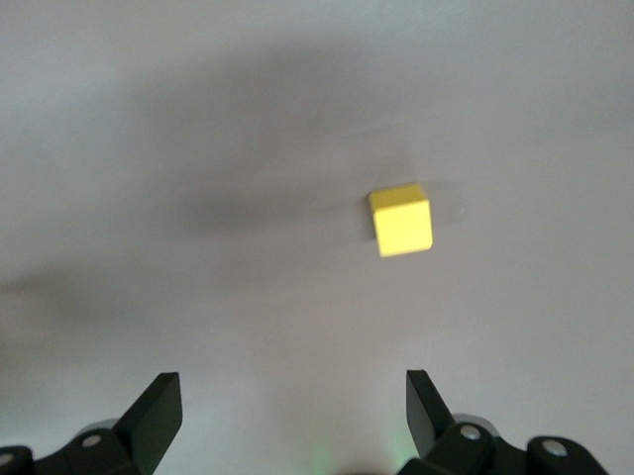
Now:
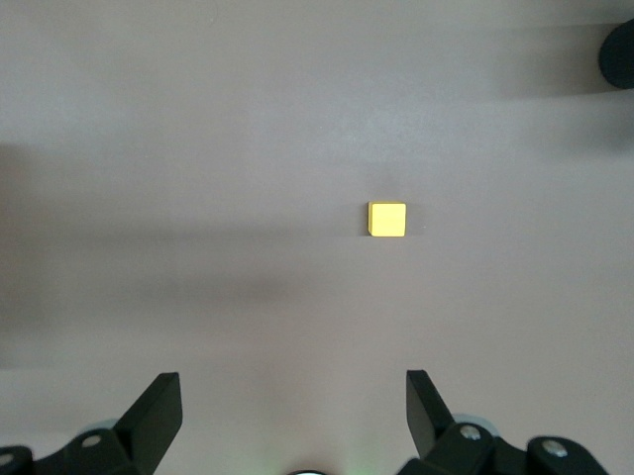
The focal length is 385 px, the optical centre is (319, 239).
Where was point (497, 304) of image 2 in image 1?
[578, 294]
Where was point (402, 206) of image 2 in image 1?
[421, 205]
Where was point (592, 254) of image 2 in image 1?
out of view
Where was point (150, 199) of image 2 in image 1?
[61, 252]
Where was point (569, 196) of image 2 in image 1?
out of view
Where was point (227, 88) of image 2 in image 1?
[92, 67]
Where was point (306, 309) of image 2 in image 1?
[312, 341]
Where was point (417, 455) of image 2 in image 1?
on the gripper
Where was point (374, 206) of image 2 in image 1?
[376, 216]
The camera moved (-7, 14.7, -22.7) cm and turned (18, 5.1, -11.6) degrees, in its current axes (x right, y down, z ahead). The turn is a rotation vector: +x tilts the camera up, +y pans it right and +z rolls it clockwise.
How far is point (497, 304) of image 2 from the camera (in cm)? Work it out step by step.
Match in image 1: (578, 294)
Lens distortion: small
Corrected for the turn = (578, 294) rotated by (-18, -5.1, 11.6) degrees = (529, 474)
Parallax in y = 474 - 304 = 170 px
Pixels from centre = 474 - 239 = 235 px
Depth = (focal length × move down - pixels from centre × move ahead) / parallax = (385 × 14.7 - 235 × (-22.7)) / 170 = (5659.5 - (-5334.5)) / 170 = 10994 / 170 = 64.7 cm
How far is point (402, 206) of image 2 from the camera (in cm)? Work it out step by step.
Match in image 1: (421, 205)
Lens distortion: small
Corrected for the turn = (421, 205) rotated by (-18, -5.1, 11.6) degrees = (380, 345)
Parallax in y = 345 - 206 = 139 px
Pixels from centre = 345 - 239 = 106 px
Depth = (focal length × move down - pixels from centre × move ahead) / parallax = (385 × 14.7 - 106 × (-22.7)) / 139 = (5659.5 - (-2406.2)) / 139 = 8065.7 / 139 = 58.0 cm
